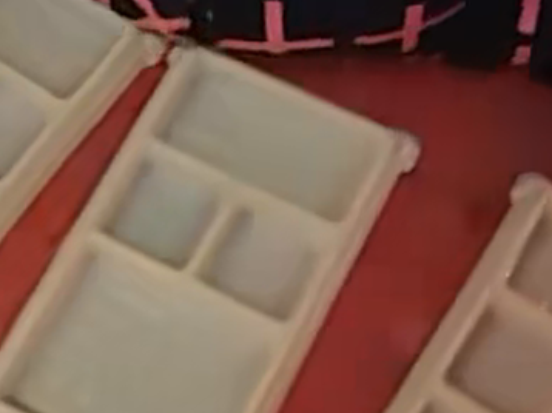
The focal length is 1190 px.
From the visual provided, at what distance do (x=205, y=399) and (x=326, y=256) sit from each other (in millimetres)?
55

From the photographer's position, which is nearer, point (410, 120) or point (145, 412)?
point (145, 412)

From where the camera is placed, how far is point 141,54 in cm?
37.0

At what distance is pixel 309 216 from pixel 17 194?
8.6 cm

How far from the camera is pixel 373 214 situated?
35.9cm

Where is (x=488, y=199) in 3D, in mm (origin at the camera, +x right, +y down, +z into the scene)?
(63, -2, 370)

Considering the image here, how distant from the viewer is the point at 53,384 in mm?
341

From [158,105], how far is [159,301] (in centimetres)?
6.1

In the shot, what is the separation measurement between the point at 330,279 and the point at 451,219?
4.3 centimetres

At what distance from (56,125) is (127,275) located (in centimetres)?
5.0

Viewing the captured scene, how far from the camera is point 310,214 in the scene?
1.144 ft

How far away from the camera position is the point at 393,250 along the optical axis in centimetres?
35.7

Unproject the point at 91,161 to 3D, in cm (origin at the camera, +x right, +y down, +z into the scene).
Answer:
(-5.7, -1.4, 36.5)

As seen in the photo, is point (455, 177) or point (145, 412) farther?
point (455, 177)

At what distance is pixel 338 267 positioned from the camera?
1.149ft

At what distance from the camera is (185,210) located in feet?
1.192

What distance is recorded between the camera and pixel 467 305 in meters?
0.346

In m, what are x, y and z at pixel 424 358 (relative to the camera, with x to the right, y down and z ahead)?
(0.041, 0.043, 0.340)

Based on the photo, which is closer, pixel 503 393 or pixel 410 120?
pixel 503 393

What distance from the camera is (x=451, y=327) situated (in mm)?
342

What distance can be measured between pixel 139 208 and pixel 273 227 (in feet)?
0.134
